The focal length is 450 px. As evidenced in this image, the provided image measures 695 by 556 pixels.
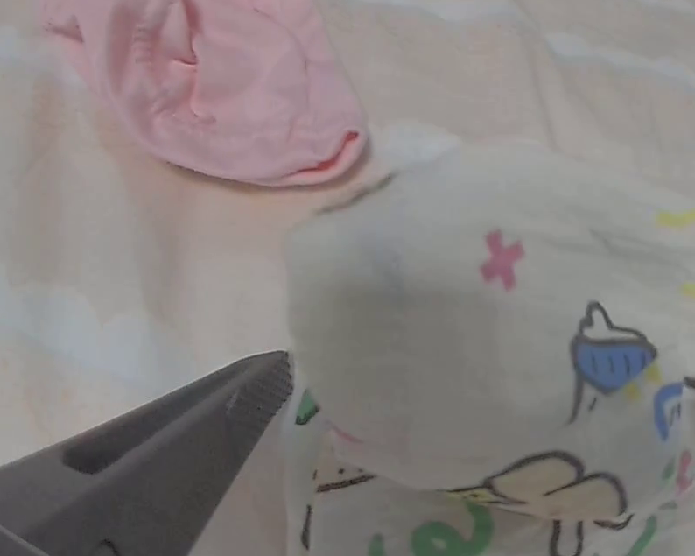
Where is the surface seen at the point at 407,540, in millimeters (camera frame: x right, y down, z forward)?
(8, 49, 84)

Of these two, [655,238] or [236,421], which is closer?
[655,238]

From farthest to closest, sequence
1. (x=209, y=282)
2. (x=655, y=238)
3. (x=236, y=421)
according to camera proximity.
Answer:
1. (x=209, y=282)
2. (x=236, y=421)
3. (x=655, y=238)

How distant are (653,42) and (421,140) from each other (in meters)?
0.14

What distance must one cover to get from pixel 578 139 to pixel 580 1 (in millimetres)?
99

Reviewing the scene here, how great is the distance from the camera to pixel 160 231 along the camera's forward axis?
125mm

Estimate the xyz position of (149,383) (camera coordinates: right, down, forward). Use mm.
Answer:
(-46, 26, 111)

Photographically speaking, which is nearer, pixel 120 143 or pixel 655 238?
pixel 655 238

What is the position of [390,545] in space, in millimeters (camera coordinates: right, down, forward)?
(5, 50, 84)

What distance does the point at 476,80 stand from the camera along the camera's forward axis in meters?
0.14

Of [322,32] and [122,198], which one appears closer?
[122,198]

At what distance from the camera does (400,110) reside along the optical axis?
0.14m

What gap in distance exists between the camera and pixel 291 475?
10.0 centimetres

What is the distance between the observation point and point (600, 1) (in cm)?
17.2

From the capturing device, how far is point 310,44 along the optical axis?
0.14 m

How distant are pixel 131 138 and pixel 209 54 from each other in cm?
3.5

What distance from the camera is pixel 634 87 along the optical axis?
0.15 m

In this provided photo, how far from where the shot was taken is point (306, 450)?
0.333 feet

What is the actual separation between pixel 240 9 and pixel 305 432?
129 millimetres

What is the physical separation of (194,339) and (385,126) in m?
0.08

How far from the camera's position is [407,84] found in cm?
14.4

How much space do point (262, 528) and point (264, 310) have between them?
0.160 ft

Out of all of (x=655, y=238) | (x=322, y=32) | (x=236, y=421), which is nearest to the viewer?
(x=655, y=238)
